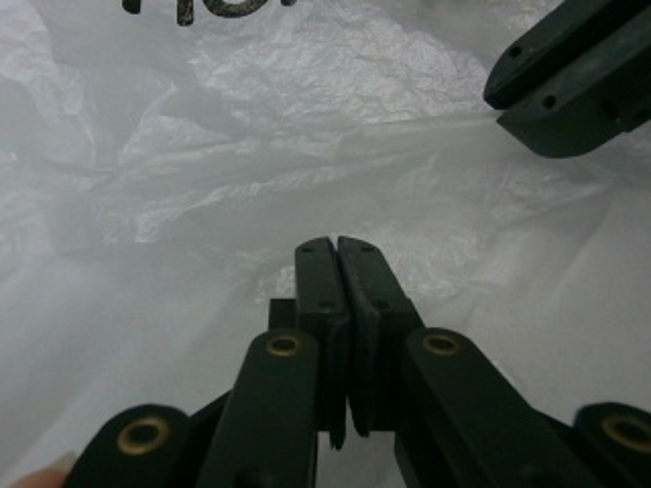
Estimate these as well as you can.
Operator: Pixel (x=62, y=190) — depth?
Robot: 0.127m
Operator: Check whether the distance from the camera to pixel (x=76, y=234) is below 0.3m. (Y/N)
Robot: Y
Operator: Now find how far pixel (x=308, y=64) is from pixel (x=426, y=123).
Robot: 0.044m
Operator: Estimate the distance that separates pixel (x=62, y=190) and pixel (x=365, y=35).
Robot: 0.110m
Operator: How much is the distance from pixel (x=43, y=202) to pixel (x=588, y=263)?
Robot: 0.153m
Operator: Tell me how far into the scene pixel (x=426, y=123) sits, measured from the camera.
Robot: 0.136m
